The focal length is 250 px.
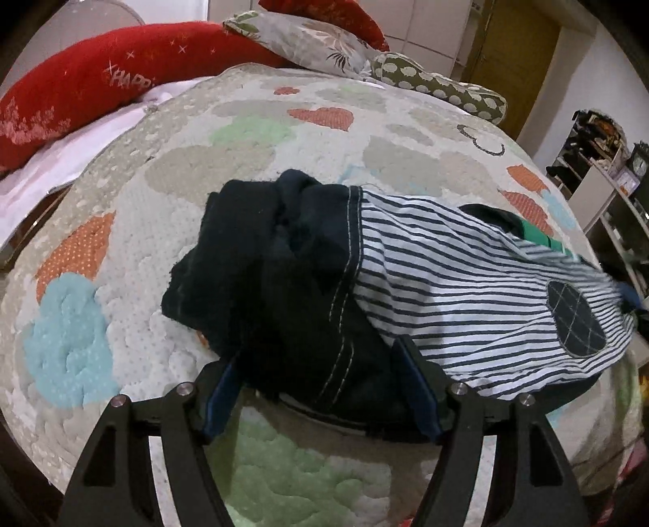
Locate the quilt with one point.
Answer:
(252,134)

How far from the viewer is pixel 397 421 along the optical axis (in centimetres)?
8.7

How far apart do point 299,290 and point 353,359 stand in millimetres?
33

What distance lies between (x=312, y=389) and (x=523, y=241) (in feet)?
0.61

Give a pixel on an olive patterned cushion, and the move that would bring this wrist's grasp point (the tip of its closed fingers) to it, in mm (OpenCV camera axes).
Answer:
[442,89], offset (333, -539, 359)

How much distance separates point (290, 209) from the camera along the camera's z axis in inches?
4.33

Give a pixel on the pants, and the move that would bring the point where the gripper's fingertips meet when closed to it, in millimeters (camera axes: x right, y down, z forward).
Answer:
(308, 276), offset (-5, -33, -36)

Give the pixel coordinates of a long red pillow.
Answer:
(81, 89)

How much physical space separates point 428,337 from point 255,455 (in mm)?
98

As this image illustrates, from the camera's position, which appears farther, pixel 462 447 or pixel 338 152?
pixel 338 152

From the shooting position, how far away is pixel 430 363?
8.5 centimetres

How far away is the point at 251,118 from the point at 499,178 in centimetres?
34.5

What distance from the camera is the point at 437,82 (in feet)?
1.58

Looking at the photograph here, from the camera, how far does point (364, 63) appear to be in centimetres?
54.2

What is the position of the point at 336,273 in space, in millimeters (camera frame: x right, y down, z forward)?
(6, 0, 102)

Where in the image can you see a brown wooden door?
[515,57]

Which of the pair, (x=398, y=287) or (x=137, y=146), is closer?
(x=398, y=287)

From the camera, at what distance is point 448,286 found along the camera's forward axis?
0.13 meters

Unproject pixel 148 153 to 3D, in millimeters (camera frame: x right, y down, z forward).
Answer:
(-192, -132, 202)

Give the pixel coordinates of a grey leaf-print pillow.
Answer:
(308,41)

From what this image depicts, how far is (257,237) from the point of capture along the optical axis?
95 mm

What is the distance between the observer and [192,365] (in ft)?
0.33

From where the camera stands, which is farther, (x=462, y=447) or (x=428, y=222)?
(x=428, y=222)
